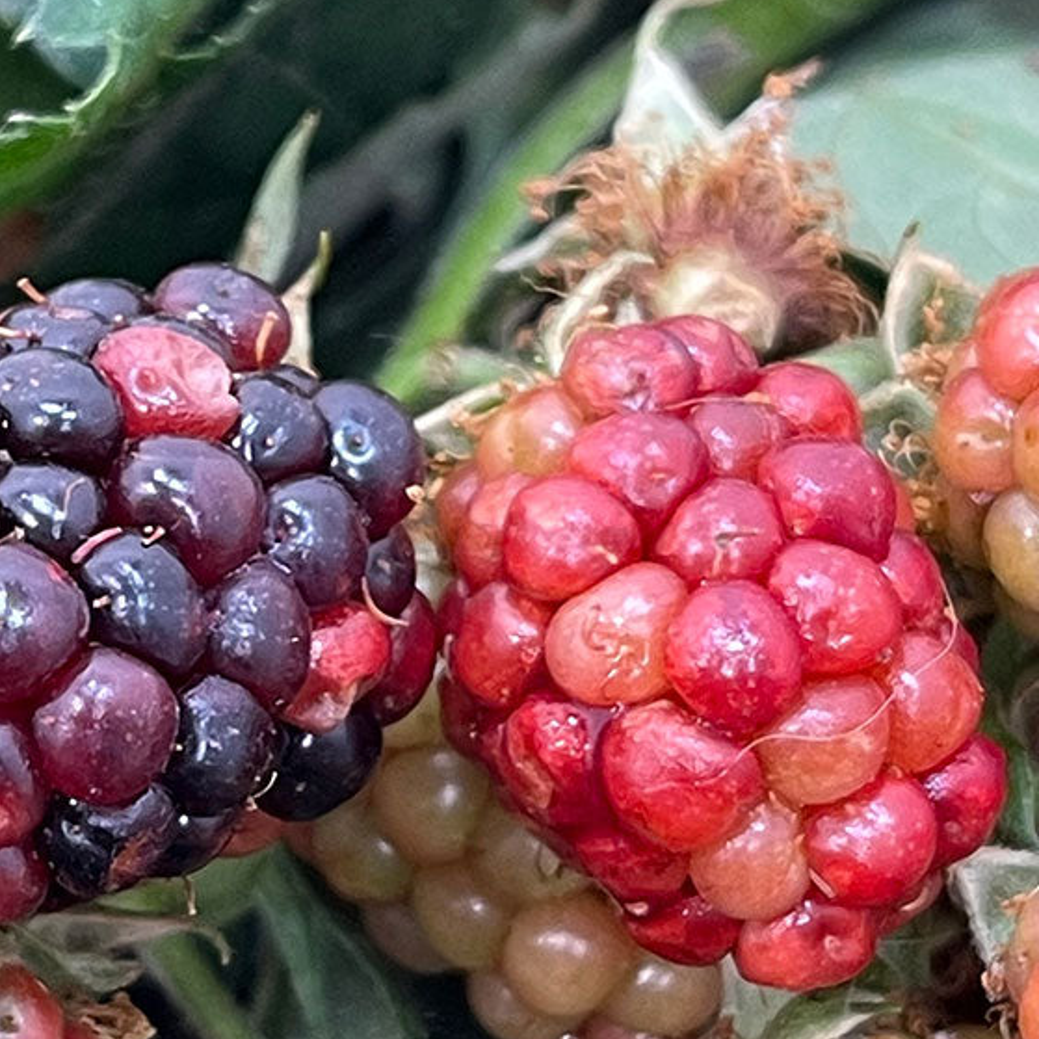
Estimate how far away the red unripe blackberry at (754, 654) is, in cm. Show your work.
Edges: (695, 315), (695, 968)
Actual size ~ 2.0 cm
Apparent size = 968 - 315 = 653 px
Focal length ~ 3730 px
Distance = focal length * actual size / apparent size = 3730 * 2.0 / 653 = 11.4 cm
